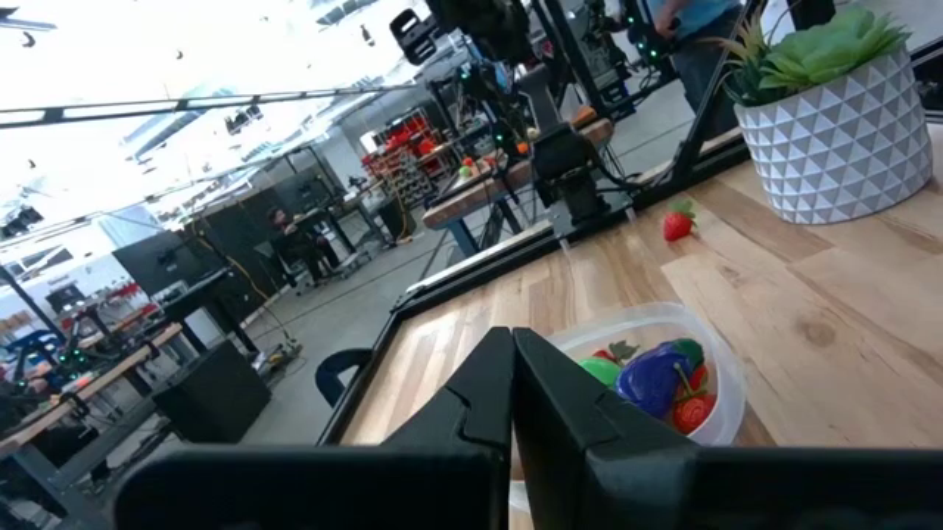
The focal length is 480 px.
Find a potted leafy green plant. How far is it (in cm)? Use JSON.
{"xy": [819, 89], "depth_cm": 40.4}
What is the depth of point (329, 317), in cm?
497.5
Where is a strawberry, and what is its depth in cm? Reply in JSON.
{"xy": [679, 220], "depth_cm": 58.3}
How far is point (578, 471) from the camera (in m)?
0.06
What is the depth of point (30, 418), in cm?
293.8
